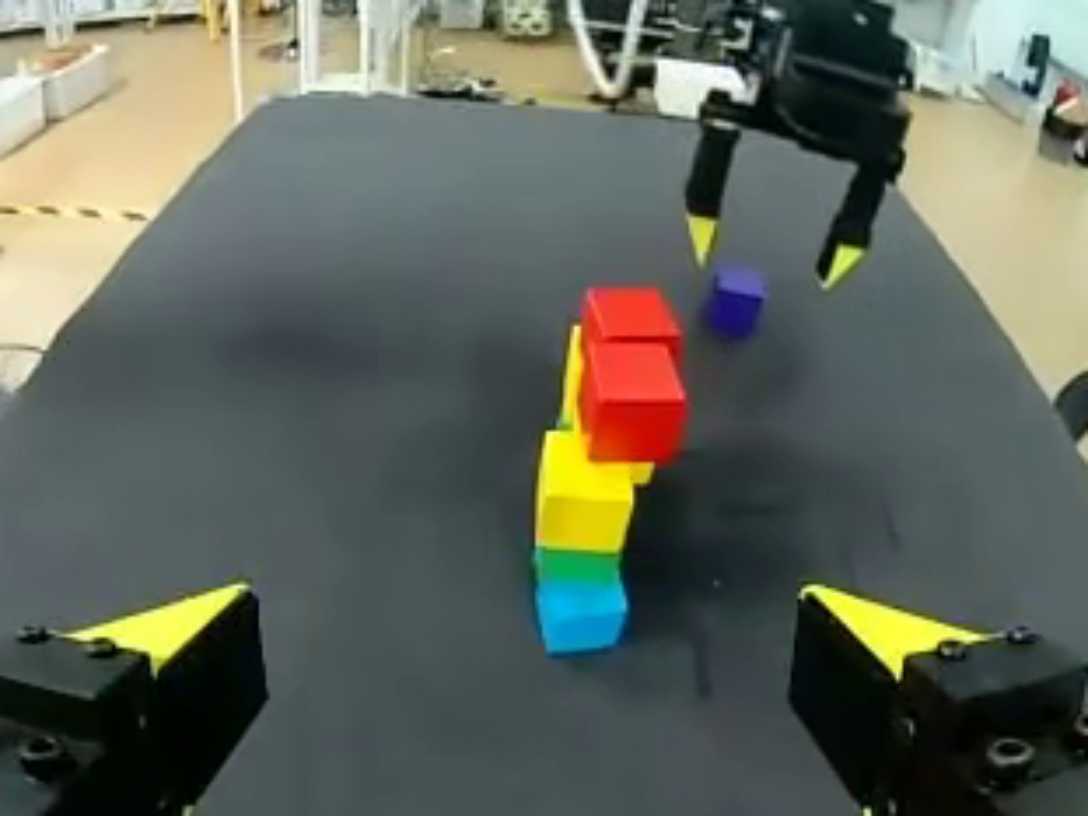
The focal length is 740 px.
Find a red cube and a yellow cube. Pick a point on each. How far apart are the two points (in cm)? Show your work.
Red cube: pixel (627, 390), depth: about 23.9 cm
Yellow cube: pixel (582, 513), depth: about 24.7 cm
Offset in the image plane: about 4.5 cm
Depth offset = 24.7 - 23.9 = 0.8 cm
Straight-line distance = sqrt(offset in the image plane^2 + depth offset^2) = sqrt(4.5^2 + 0.8^2) = 4.6 cm
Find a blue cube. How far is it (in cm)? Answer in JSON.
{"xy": [582, 611], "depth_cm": 27.0}
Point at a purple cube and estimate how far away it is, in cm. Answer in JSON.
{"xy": [736, 292], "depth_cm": 46.1}
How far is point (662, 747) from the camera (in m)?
0.252
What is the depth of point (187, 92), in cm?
281.3
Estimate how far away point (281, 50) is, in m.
3.259
